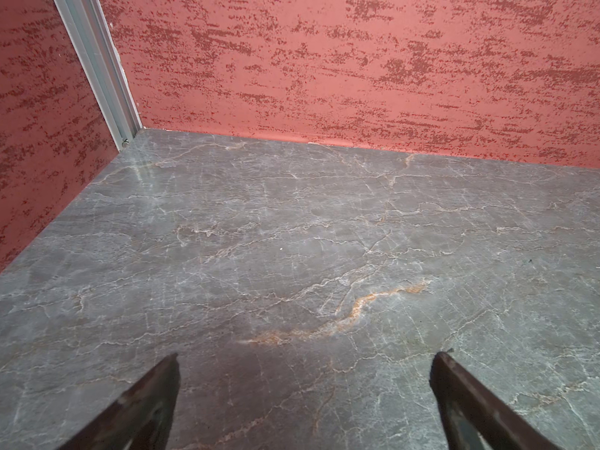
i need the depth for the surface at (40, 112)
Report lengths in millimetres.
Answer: 297 mm or so.
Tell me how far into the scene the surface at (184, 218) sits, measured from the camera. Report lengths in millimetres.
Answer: 280 mm, roughly.
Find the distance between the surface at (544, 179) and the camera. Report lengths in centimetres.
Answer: Maybe 39.4 cm.
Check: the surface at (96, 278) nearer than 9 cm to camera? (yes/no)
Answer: no
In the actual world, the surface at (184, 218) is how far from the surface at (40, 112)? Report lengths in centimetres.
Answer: Best guess: 20.8 cm.
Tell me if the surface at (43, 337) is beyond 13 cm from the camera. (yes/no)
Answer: yes
